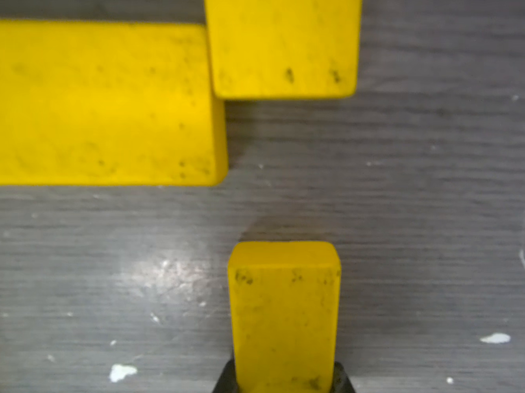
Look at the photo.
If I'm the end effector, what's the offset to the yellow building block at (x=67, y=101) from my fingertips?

0.045 metres left, then 0.085 metres up, then 0.008 metres back

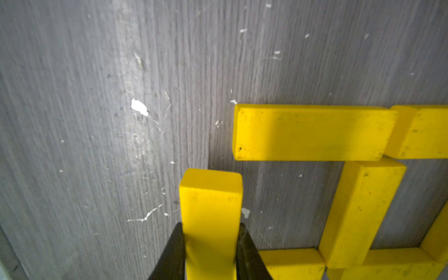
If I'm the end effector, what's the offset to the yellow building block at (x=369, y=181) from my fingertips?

0.094 metres right, then 0.023 metres up, then 0.015 metres forward

